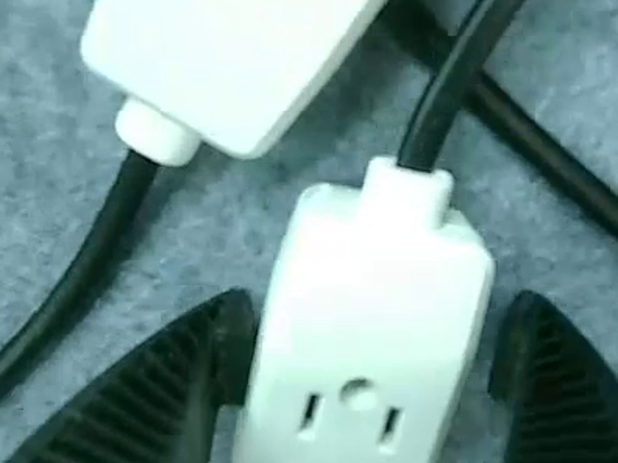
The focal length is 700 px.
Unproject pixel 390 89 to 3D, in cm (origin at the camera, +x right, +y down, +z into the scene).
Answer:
(1.5, -2.6, 12.9)

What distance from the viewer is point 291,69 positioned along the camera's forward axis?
103 mm

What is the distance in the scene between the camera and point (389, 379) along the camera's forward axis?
4.60 inches

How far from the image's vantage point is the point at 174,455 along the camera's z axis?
0.309 ft

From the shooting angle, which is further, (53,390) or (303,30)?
(53,390)

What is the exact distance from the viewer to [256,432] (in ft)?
0.37

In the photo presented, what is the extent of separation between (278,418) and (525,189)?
6.4 centimetres

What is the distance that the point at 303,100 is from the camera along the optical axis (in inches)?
4.21

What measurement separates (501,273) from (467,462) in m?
0.04

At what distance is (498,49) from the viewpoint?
129mm

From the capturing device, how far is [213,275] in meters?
0.14

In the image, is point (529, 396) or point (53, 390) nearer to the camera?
point (529, 396)

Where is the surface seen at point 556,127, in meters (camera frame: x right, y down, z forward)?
(0.047, -0.020, 0.132)

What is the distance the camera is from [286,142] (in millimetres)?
133

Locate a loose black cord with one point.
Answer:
[614, 223]

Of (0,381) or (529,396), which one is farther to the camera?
(0,381)

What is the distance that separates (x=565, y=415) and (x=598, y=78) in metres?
0.07

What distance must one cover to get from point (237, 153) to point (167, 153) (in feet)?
0.04
